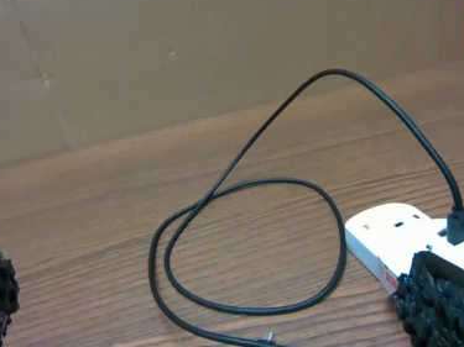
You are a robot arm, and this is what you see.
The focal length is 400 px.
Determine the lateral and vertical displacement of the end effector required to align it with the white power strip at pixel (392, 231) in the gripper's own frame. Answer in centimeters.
Move 13.8 cm right and 13.5 cm down.
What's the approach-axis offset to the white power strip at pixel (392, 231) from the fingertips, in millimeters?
Roughly 177 mm.
